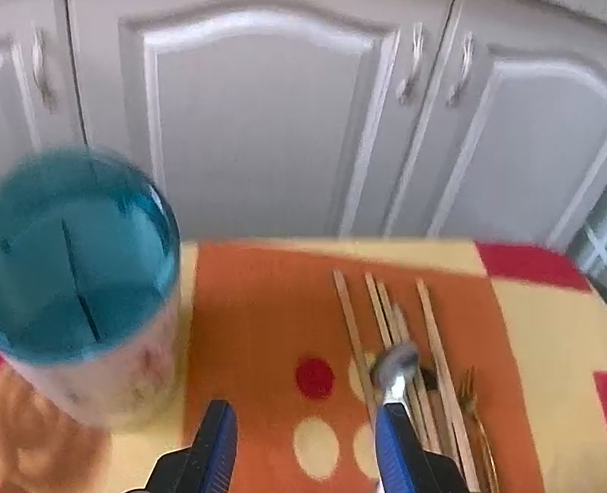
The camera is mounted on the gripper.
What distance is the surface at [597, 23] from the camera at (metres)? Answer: 0.522 m
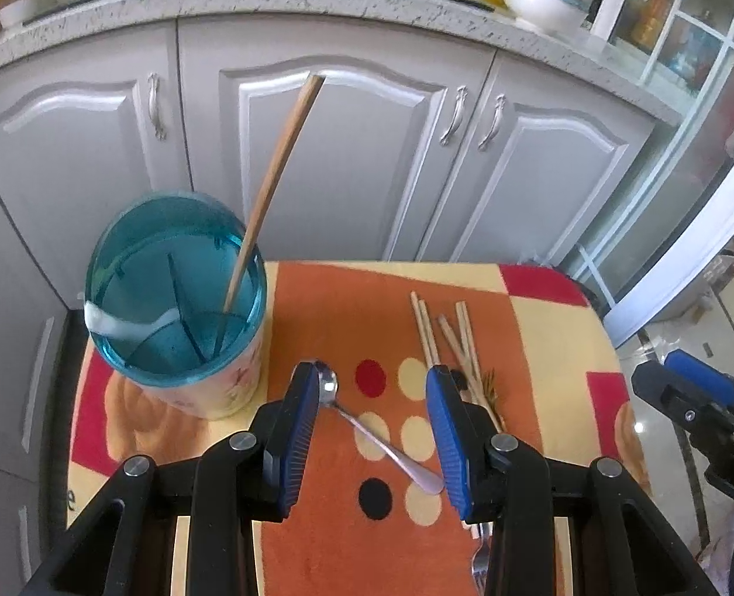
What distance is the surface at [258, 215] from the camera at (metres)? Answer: 0.201 m
